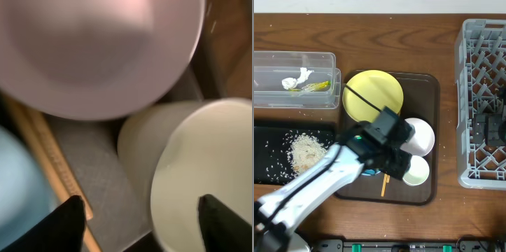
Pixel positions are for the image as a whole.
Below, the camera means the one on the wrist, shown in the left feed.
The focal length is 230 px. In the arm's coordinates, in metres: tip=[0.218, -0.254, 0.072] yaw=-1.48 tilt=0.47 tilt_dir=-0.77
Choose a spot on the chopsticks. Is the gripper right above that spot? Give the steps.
Chopsticks: at (47, 161)
Going straight down, the gripper lands at: (137, 206)
Error right in the picture ≈ -0.036 m
Error up in the picture ≈ 0.000 m
Picture right, in the arm's axes = (cos(yaw), sin(yaw)) = (cos(-1.48), sin(-1.48)) = (0.091, -0.996)
Picture up, in the arm's axes = (-sin(yaw), cos(yaw)) = (0.996, 0.091)
Move = error right · picture right + error up · picture up = -0.036 · (0.091, -0.996) + 0.000 · (0.996, 0.091) = (-0.003, 0.036) m
Target = tip + move = (0.218, -0.254) + (-0.003, 0.036) = (0.215, -0.218) m
Length of the move = √((-0.003)² + 0.036²) = 0.036 m
Lined up (within 0.02 m)? 0.036 ≥ 0.02, so no
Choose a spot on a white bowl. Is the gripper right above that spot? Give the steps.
White bowl: at (76, 49)
Going straight down, the gripper lands at: (137, 206)
Error right in the picture ≈ -0.015 m
Error up in the picture ≈ 0.075 m
Picture right, in the arm's axes = (cos(yaw), sin(yaw)) = (cos(-1.48), sin(-1.48)) = (0.091, -0.996)
Picture up, in the arm's axes = (-sin(yaw), cos(yaw)) = (0.996, 0.091)
Move = error right · picture right + error up · picture up = -0.015 · (0.091, -0.996) + 0.075 · (0.996, 0.091) = (0.073, 0.022) m
Target = tip + move = (0.218, -0.254) + (0.073, 0.022) = (0.291, -0.232) m
Length of the move = √(0.073² + 0.022²) = 0.076 m
Lined up (within 0.02 m)? 0.076 ≥ 0.02, so no
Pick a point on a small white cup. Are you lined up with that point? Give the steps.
Small white cup: at (215, 168)
Going straight down, the gripper lands at: (137, 206)
Error right in the picture ≈ 0.065 m
Error up in the picture ≈ -0.001 m
Picture right, in the arm's axes = (cos(yaw), sin(yaw)) = (cos(-1.48), sin(-1.48)) = (0.091, -0.996)
Picture up, in the arm's axes = (-sin(yaw), cos(yaw)) = (0.996, 0.091)
Move = error right · picture right + error up · picture up = 0.065 · (0.091, -0.996) + (-0.001) · (0.996, 0.091) = (0.005, -0.065) m
Target = tip + move = (0.218, -0.254) + (0.005, -0.065) = (0.223, -0.319) m
Length of the move = √(0.005² + (-0.065)²) = 0.065 m
Lined up (within 0.02 m)? 0.065 ≥ 0.02, so no
